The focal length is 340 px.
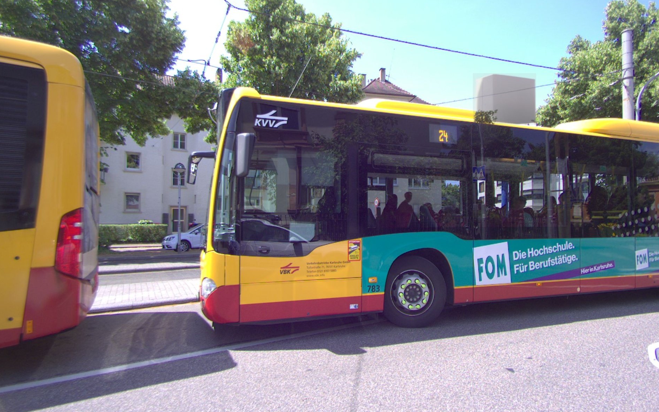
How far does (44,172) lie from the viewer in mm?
3146

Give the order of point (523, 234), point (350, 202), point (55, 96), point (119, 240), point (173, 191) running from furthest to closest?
1. point (173, 191)
2. point (119, 240)
3. point (523, 234)
4. point (350, 202)
5. point (55, 96)

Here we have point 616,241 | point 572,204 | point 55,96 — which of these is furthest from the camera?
point 572,204

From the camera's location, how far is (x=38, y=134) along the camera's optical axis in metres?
3.12

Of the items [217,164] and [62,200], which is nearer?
[62,200]

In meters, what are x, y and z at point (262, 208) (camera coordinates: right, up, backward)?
(-0.79, -0.03, -4.07)

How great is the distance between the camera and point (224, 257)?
12.3 ft

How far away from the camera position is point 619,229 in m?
5.78

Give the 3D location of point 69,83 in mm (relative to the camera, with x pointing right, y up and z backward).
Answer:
(-2490, 1129, -3320)

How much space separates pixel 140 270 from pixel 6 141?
24.1 feet

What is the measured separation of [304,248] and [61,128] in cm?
265

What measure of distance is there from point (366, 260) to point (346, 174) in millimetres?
1057

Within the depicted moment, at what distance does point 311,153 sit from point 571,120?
4.72 m

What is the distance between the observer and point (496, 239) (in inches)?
195

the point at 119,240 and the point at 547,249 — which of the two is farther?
the point at 119,240

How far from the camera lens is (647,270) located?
601cm

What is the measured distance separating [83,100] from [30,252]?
5.61 ft

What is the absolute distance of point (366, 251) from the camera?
14.1ft

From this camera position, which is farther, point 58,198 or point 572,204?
point 572,204

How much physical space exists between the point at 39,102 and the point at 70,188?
78 centimetres

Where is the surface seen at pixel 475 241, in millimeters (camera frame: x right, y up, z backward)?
(2070, -488, -4863)

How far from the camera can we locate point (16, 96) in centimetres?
315

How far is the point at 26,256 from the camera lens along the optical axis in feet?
10.1
